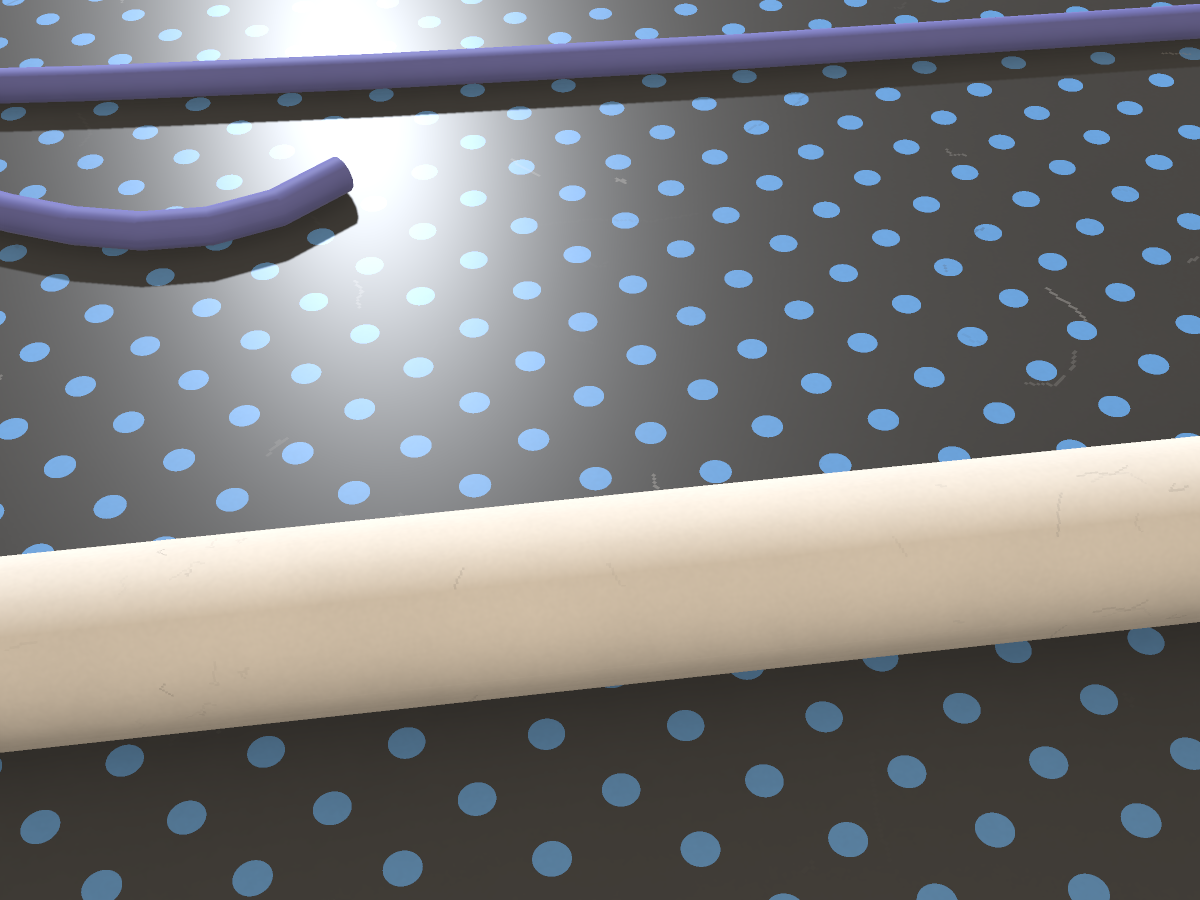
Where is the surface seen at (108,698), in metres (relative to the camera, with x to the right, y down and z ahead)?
(-0.059, 0.030, 0.189)

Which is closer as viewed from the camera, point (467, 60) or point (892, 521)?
point (892, 521)

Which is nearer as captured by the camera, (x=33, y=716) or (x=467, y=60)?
(x=33, y=716)

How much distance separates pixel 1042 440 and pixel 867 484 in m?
0.05

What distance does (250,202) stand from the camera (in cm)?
27.6

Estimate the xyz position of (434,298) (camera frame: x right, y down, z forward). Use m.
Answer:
(-0.028, -0.026, 0.267)

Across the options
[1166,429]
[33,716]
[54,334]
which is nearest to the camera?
[33,716]

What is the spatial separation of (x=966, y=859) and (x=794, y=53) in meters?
0.18

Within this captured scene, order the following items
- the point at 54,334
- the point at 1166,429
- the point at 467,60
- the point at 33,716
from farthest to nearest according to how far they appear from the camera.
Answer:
1. the point at 467,60
2. the point at 54,334
3. the point at 1166,429
4. the point at 33,716

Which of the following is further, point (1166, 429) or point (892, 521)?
point (1166, 429)

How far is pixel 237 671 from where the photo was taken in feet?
0.62

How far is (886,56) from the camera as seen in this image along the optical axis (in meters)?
0.32

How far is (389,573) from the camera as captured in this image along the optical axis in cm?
19.1

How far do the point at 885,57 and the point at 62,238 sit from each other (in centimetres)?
16.3

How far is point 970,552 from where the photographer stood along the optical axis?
0.19 m

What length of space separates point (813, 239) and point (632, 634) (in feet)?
0.36

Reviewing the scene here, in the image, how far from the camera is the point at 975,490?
198mm

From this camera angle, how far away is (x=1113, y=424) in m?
0.24

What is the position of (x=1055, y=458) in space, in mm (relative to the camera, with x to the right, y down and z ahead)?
(59, 1, 204)

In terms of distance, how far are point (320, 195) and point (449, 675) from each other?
0.12 metres

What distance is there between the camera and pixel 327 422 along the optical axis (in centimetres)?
24.6

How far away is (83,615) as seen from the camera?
188 millimetres
